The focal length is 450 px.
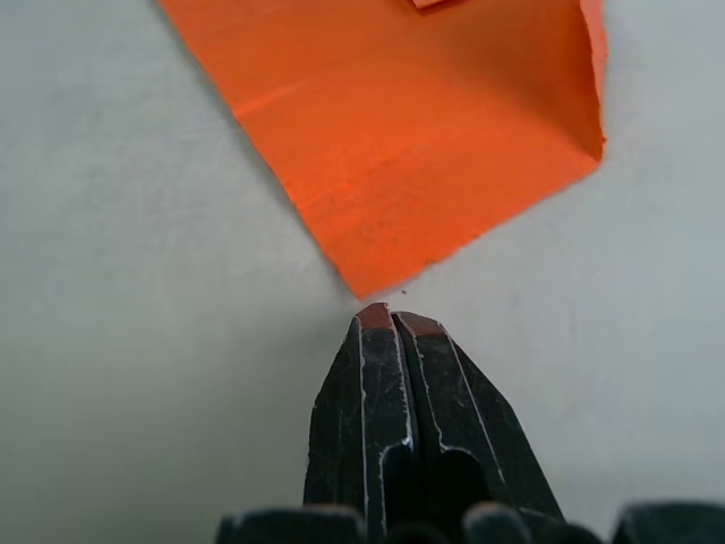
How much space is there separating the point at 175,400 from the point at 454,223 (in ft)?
0.278

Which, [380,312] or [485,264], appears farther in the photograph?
[485,264]

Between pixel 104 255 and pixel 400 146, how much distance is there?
9.0cm

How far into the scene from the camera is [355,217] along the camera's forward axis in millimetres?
126

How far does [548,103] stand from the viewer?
0.470ft

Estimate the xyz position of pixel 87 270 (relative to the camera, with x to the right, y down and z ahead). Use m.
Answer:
(-0.074, -0.001, 0.118)

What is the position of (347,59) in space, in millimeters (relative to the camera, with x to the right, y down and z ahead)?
(-6, -73, 152)

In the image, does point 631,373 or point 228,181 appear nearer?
point 631,373

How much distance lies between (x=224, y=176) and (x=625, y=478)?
12.8 centimetres

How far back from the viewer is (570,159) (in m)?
0.135

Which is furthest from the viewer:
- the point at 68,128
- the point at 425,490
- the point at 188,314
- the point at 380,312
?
the point at 68,128

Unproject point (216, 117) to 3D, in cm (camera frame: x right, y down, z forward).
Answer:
(-4.7, -5.0, 14.2)

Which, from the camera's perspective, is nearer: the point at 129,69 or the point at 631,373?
the point at 631,373

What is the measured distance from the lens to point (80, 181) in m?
0.130

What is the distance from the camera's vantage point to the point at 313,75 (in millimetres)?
148

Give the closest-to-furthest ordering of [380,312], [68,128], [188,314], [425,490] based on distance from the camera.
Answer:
1. [425,490]
2. [380,312]
3. [188,314]
4. [68,128]

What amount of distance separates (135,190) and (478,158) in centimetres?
10.3

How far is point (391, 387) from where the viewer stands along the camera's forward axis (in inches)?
2.58

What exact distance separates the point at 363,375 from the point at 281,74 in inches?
4.66

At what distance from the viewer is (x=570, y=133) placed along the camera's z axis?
0.139 metres

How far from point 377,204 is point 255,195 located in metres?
0.036

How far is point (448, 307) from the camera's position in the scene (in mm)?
114

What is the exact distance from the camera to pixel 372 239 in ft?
0.404
